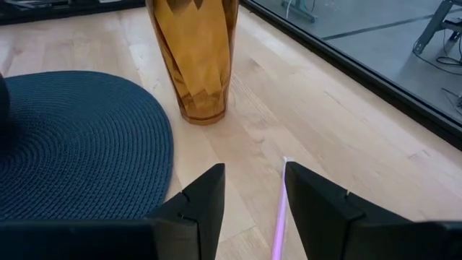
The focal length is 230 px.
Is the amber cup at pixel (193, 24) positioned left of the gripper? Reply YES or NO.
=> YES
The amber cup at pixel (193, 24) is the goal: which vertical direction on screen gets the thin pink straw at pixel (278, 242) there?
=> up
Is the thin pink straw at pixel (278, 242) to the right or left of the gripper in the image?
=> right
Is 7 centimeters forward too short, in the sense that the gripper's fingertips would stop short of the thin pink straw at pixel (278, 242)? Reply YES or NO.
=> NO
